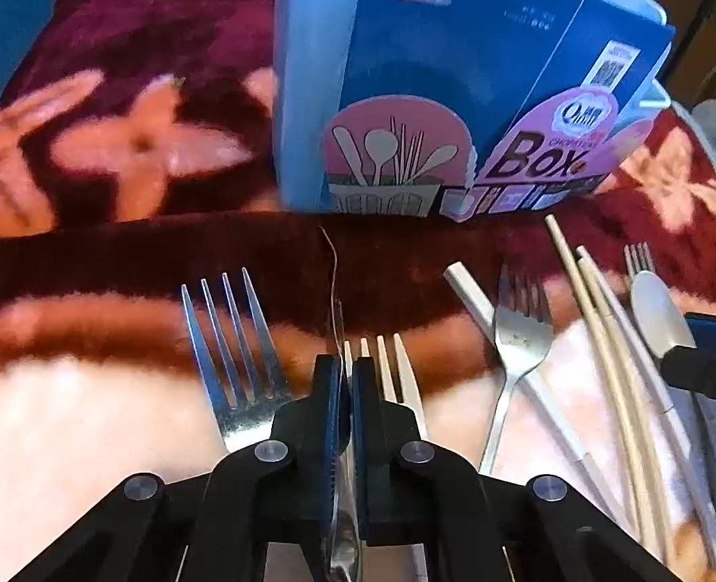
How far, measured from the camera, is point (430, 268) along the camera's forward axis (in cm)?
16.1

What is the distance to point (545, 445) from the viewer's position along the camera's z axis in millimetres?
134

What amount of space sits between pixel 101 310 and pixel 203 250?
4.5 centimetres

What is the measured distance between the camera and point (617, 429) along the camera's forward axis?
0.458 feet

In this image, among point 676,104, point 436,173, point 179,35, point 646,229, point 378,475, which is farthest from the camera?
point 676,104

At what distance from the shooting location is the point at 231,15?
247 mm

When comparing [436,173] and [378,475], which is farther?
[436,173]

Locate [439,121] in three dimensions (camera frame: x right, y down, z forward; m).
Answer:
(0.026, -0.052, 0.122)

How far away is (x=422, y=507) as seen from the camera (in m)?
0.072

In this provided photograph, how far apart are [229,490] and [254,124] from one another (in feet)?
0.576

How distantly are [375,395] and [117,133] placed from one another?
17.7 centimetres

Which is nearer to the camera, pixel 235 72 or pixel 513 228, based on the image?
pixel 513 228

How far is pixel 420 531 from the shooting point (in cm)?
6.9

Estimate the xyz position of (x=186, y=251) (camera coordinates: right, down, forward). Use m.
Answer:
(-0.064, -0.014, 0.149)

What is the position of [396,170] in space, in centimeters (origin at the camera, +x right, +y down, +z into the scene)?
(1.4, -4.3, 14.6)

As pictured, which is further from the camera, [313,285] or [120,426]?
[313,285]

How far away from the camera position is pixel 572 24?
0.320 feet

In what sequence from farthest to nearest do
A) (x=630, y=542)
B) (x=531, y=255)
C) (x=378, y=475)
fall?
1. (x=531, y=255)
2. (x=378, y=475)
3. (x=630, y=542)

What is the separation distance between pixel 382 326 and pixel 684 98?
70.1 centimetres

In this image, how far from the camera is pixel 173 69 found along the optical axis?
205 millimetres

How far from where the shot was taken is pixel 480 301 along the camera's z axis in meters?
0.150

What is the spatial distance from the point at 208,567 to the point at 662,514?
171mm

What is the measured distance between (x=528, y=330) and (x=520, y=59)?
9.2 cm
